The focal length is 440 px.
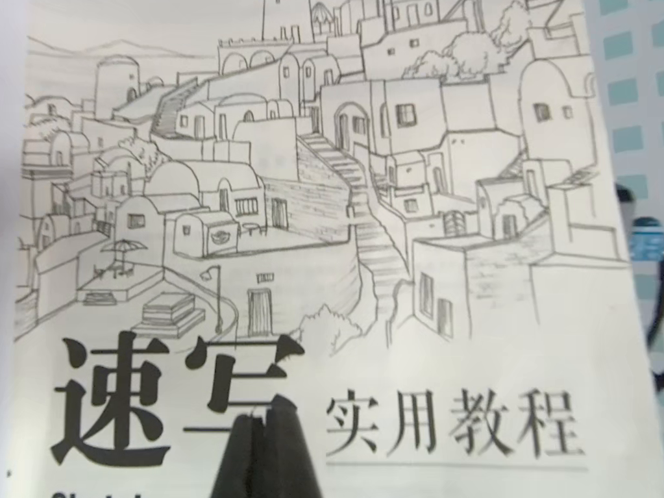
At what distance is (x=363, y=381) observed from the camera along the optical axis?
147mm

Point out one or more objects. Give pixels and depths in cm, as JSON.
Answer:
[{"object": "title page", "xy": [303, 152], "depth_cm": 14.9}]

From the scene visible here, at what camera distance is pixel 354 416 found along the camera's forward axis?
14.7 centimetres

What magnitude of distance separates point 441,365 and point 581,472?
4.4 centimetres

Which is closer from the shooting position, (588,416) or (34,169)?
(34,169)

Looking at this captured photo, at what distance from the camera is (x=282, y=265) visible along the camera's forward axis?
0.479ft

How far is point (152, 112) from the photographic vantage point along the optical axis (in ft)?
0.46

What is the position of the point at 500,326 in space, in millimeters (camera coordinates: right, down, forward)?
(50, 21, 149)

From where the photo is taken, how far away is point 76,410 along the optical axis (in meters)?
0.14

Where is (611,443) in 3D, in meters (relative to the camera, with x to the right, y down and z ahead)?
(0.078, 0.051, 0.148)

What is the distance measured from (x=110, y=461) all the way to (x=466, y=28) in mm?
184

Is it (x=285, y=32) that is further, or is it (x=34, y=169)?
(x=285, y=32)

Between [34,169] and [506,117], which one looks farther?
[506,117]

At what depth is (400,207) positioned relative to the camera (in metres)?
0.15

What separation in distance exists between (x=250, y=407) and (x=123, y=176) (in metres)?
0.08

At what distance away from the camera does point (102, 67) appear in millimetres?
136

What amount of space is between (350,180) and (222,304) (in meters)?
0.06

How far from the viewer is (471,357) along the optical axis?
0.490 ft
